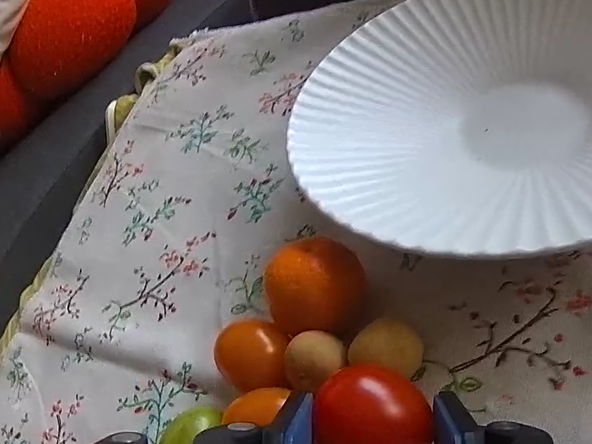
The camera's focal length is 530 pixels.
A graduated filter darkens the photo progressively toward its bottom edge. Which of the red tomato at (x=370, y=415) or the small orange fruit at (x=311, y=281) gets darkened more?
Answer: the red tomato
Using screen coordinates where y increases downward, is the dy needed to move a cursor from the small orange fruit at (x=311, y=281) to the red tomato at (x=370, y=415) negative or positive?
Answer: positive
